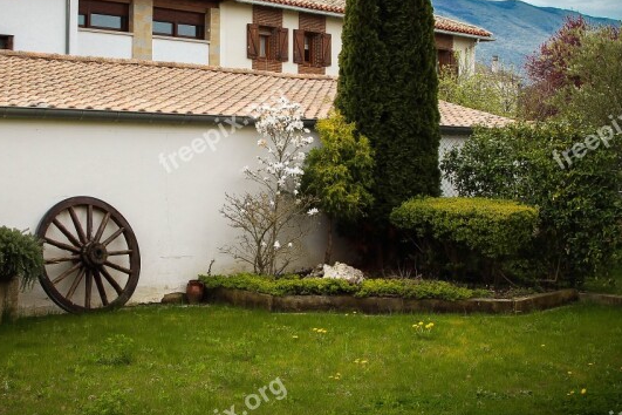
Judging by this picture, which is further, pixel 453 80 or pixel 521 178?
pixel 453 80

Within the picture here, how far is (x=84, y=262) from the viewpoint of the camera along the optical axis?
39.0 feet

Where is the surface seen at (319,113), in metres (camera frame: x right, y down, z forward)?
(0.14, -1.64, 14.91)

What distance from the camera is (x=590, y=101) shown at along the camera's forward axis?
1617 centimetres

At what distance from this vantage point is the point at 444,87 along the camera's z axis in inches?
1182

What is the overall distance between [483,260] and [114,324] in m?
5.99

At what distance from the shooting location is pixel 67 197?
39.5ft

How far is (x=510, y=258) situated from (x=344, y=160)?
3.02m

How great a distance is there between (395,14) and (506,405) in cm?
860

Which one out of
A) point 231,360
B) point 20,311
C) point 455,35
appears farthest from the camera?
point 455,35

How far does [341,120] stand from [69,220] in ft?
15.2

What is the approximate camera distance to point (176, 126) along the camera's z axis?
43.1 ft

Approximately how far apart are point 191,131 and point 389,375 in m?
6.16

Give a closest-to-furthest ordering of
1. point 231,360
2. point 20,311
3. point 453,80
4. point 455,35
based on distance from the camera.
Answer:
point 231,360
point 20,311
point 453,80
point 455,35

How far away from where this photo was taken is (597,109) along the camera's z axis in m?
16.1

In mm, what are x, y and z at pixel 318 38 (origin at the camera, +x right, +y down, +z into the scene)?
(282, -6781, 34233)

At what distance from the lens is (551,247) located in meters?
13.8

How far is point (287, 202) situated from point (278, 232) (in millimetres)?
558

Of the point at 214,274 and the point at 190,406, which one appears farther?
the point at 214,274

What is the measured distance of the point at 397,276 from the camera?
45.4 ft

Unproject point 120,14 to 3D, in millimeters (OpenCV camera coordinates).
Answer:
(-6480, -6545, 28571)

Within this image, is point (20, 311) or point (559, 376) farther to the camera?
point (20, 311)

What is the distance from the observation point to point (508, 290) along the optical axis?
1333cm
